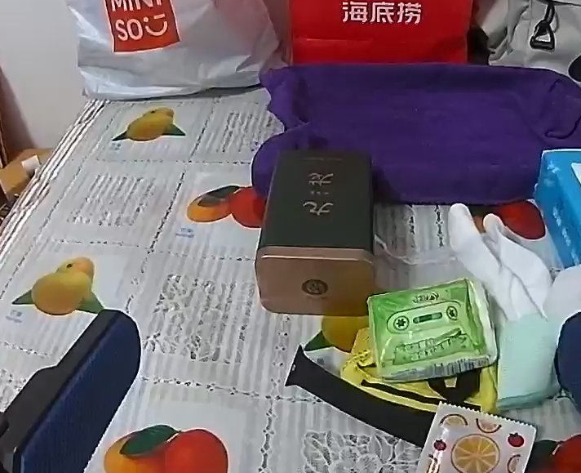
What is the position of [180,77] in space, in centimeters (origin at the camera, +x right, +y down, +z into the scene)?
(-13.2, -18.2, 55.9)

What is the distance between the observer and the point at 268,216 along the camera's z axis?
1.176 ft

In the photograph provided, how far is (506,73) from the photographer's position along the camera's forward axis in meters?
0.55

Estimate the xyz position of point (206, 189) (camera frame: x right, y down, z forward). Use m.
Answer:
(-0.081, -0.043, 0.475)

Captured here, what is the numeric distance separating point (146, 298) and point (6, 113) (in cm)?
67.2

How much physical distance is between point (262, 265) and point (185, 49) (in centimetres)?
31.3

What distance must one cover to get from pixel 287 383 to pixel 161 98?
0.41 m

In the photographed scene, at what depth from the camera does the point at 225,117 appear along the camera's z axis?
1.839 feet

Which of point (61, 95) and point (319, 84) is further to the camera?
point (61, 95)

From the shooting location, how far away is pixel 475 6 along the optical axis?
57.9cm

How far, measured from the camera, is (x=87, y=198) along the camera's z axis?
1.559 feet

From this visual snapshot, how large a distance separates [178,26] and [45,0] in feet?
1.16

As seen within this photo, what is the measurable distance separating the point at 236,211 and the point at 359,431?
0.23 m

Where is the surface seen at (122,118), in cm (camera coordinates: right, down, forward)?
(-20.6, -13.7, 57.3)

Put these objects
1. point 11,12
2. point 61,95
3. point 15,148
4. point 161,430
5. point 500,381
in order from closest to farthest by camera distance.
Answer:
1. point 500,381
2. point 161,430
3. point 11,12
4. point 61,95
5. point 15,148

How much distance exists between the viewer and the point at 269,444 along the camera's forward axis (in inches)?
11.73

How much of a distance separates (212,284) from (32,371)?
0.529 feet

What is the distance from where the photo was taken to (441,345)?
28.1 centimetres

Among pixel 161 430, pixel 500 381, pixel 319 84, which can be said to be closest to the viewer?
pixel 500 381

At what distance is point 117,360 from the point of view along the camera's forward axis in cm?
10.1

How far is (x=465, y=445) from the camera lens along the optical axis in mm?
267

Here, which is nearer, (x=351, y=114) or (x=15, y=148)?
(x=351, y=114)

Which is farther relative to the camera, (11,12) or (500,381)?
(11,12)
